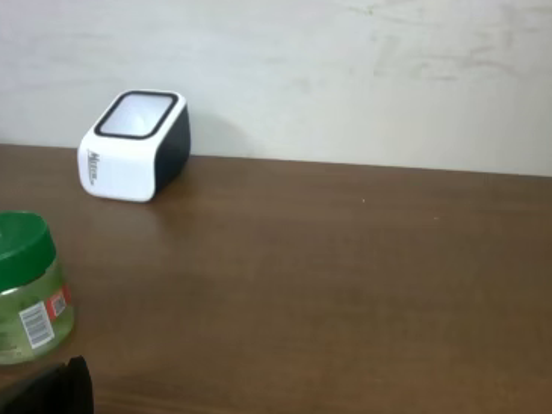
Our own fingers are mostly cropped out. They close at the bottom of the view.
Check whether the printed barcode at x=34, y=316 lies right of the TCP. Nope
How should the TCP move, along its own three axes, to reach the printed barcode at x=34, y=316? Left 0.186 m, down 0.119 m and forward 0.185 m
